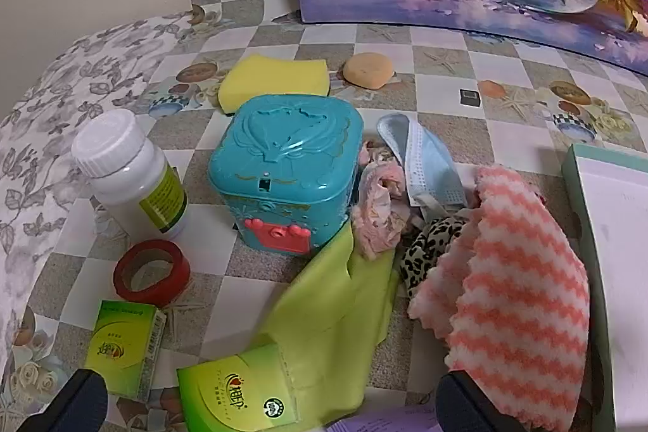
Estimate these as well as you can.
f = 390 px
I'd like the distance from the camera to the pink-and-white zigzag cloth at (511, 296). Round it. about 17cm
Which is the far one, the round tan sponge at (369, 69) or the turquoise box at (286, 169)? the round tan sponge
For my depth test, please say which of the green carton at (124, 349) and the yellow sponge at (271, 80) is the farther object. the yellow sponge
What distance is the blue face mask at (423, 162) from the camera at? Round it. about 24cm
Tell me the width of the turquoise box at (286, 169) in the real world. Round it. about 8cm
